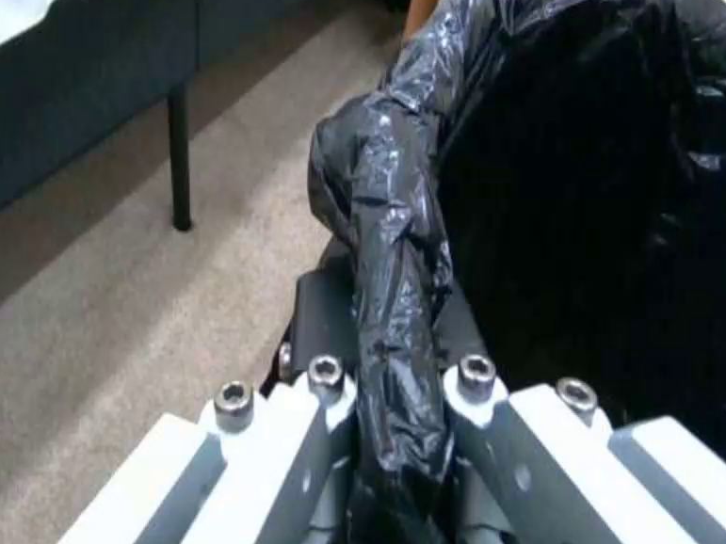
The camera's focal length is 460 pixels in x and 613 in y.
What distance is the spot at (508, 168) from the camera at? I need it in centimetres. Around 18.8cm.
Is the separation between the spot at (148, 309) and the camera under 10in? no
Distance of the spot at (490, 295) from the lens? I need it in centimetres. Roughly 22.5cm from the viewpoint.
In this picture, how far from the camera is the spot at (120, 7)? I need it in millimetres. Roughly 389mm from the viewpoint.
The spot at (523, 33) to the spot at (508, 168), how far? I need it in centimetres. I'd say 4.6cm.
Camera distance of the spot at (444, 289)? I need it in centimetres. Depth: 11.0cm.
